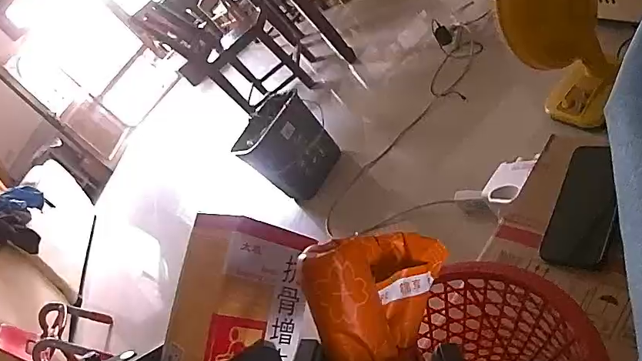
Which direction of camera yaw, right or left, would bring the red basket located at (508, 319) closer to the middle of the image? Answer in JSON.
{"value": "right"}
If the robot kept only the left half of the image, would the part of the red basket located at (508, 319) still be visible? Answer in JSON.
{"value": "no"}
